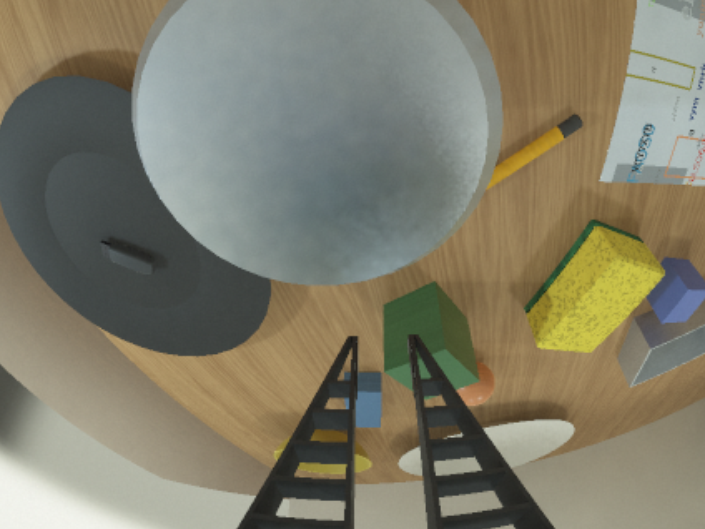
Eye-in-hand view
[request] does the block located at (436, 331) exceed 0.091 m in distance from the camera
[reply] Yes
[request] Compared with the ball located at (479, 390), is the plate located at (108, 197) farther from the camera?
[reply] No
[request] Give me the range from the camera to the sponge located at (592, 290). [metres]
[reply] 0.184 m
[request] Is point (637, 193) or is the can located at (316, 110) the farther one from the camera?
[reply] Point (637, 193)
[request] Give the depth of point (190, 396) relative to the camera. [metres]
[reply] 0.398 m
